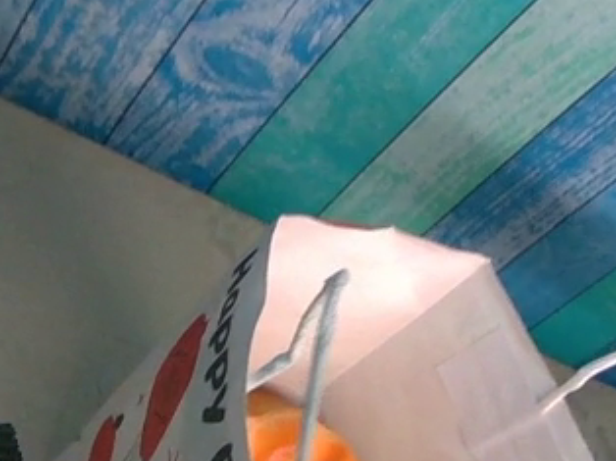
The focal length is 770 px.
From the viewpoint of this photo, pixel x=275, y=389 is 0.41 metres away.
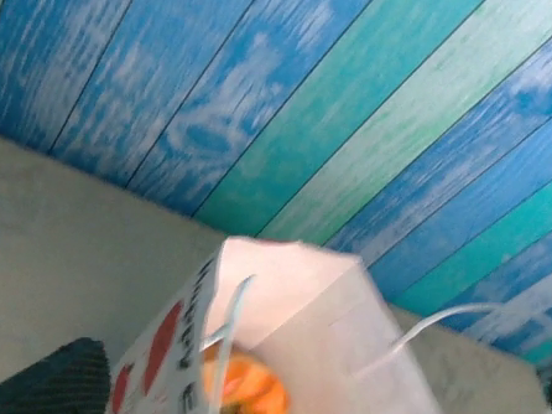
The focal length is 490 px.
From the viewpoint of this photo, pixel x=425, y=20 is 0.49 metres away.
